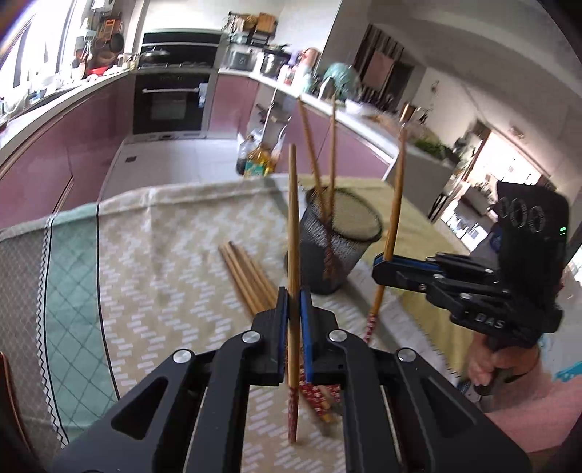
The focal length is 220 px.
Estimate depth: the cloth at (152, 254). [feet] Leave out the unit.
0.7

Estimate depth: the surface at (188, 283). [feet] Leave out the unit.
0.7

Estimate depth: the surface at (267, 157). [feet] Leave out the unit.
5.3

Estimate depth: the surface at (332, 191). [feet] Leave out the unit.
0.8

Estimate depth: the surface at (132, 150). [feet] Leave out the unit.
5.4

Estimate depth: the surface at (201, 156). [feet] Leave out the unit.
6.1

